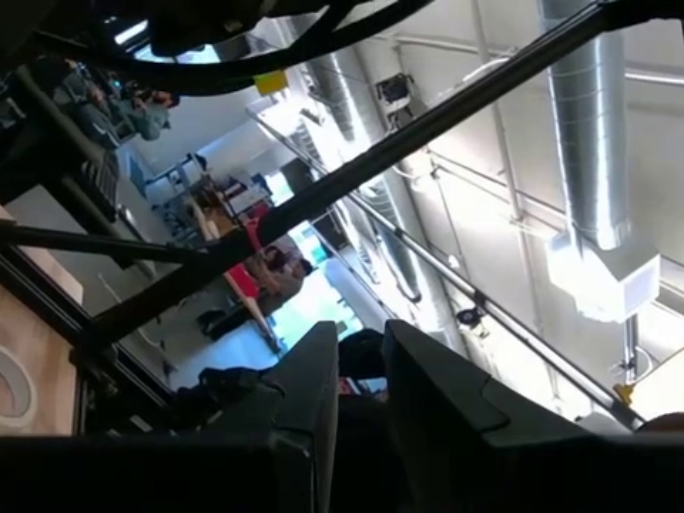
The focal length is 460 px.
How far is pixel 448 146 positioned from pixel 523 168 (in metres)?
0.817

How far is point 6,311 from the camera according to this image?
0.545m

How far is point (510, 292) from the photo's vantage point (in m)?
4.370

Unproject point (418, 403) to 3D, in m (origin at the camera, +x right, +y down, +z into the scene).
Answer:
(0.013, 0.025, 0.078)

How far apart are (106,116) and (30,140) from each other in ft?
0.704

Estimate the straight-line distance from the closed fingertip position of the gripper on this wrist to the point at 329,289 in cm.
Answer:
482.8

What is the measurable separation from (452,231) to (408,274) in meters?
0.747

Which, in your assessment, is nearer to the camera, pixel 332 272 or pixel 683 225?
pixel 683 225

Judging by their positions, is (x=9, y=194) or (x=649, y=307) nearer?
(x=9, y=194)

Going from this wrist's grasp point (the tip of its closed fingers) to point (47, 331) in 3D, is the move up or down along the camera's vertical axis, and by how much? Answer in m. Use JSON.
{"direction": "down", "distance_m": 0.082}

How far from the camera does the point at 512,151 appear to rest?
3461 mm

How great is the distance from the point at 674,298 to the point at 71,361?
3.255 m

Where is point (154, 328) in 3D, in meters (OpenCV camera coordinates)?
(-1.519, 0.583, 3.653)

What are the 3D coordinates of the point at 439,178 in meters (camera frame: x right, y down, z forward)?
(0.914, -0.731, 4.419)

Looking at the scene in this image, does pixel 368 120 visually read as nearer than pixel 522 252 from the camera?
No

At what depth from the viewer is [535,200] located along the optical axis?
353.4 cm

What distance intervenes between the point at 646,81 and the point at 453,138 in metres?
1.752

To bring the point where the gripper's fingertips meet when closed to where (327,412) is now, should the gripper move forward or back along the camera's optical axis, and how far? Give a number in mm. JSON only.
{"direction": "back", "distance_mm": 33}

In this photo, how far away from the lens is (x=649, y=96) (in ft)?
7.619

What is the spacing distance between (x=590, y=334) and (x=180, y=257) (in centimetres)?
375.8

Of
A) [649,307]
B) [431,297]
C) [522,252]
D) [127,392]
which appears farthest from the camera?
[431,297]

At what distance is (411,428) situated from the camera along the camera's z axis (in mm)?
82

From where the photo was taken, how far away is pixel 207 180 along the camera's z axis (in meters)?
4.504

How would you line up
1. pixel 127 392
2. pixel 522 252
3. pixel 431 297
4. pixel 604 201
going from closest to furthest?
1. pixel 127 392
2. pixel 604 201
3. pixel 522 252
4. pixel 431 297

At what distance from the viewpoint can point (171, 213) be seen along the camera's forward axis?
441.1 cm

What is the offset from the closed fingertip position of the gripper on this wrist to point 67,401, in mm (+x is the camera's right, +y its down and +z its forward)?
(-349, 162, 447)

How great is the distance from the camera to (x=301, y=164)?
15.795 ft
